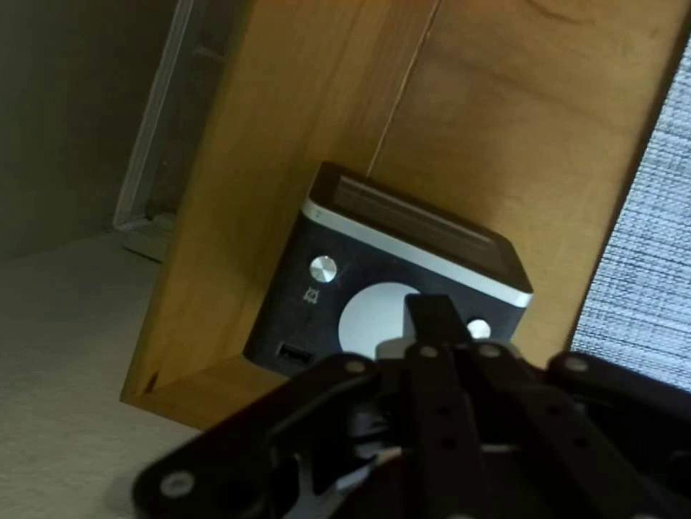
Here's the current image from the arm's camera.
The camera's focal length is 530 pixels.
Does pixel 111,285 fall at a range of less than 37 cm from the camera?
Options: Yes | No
No

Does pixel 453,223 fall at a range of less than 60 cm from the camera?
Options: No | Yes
Yes

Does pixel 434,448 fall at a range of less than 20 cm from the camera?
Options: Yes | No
Yes

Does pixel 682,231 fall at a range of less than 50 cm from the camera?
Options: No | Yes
Yes

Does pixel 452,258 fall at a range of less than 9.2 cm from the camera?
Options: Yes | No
No

